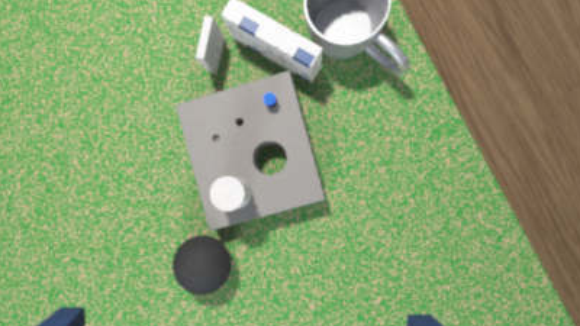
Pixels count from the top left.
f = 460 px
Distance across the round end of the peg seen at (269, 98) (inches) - 0.4 inches
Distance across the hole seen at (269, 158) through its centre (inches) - 1.3 inches
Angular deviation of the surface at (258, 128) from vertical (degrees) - 90 deg
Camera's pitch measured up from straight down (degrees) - 4 deg
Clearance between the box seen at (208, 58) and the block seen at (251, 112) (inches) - 1.0 inches
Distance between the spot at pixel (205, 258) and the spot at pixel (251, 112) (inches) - 5.6 inches
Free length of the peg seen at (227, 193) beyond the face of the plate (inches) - 1.9 inches
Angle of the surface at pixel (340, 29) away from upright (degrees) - 90 deg
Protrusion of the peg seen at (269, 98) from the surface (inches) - 0.6 inches
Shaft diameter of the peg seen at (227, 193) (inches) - 1.1 inches
